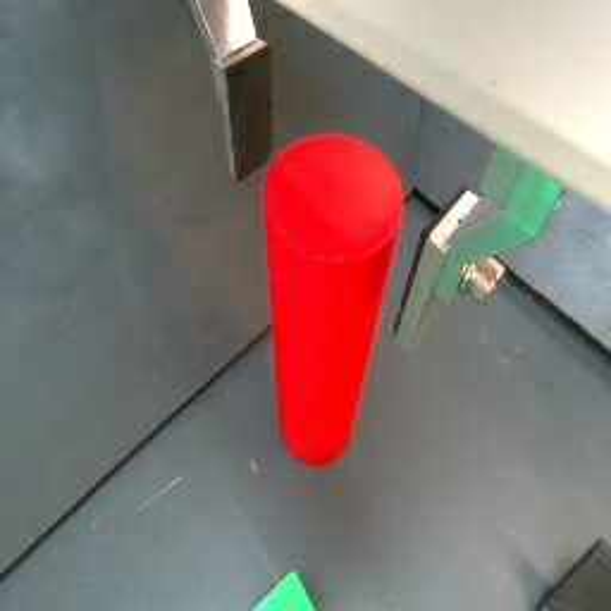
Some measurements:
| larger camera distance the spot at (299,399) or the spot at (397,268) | the spot at (397,268) |
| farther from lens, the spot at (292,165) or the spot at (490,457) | the spot at (490,457) |
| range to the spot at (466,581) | 0.210 m |
